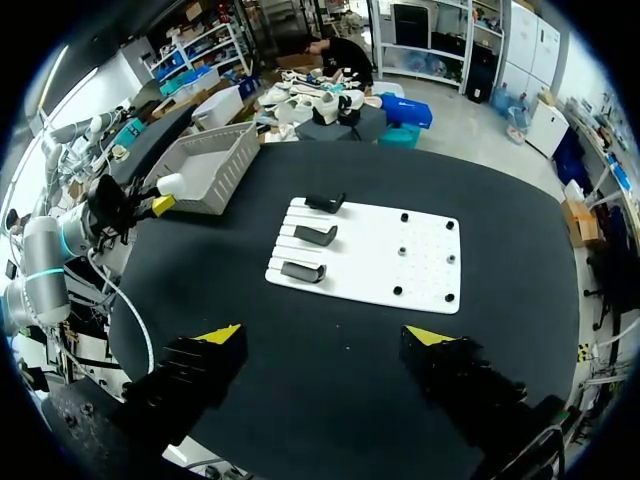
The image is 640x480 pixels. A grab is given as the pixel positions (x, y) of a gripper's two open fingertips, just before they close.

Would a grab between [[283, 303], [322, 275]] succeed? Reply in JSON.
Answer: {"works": false, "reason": "finger_hits_object"}

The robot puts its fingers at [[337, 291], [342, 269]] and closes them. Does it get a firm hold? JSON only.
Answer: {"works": false, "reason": "slips"}

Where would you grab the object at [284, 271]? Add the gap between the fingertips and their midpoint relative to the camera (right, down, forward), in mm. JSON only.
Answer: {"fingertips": [[303, 289], [310, 262]], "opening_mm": 41, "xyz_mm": [-26, 36, 305]}

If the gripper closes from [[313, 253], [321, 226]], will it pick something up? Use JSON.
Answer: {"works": true}

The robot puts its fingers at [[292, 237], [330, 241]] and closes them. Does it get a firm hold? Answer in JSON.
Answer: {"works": false, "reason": "finger_hits_object"}

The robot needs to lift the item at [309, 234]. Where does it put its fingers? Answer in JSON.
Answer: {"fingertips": [[314, 251], [320, 228]]}

